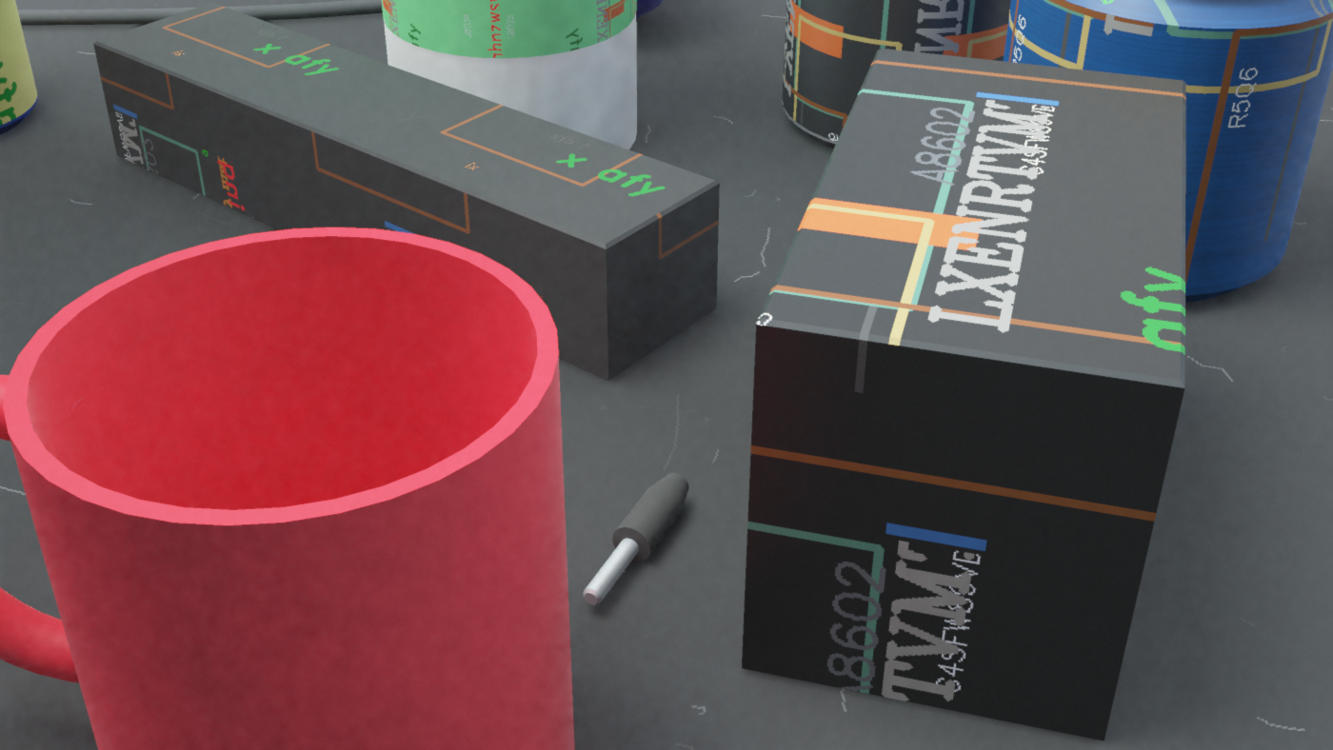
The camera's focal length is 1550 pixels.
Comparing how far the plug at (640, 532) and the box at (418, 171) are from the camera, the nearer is the plug.
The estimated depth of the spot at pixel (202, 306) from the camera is 25.1 cm.
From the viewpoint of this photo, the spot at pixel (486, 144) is 39.6 cm away.
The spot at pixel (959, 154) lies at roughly 29.9 cm from the camera.
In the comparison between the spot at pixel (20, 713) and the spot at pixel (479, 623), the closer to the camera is the spot at pixel (479, 623).
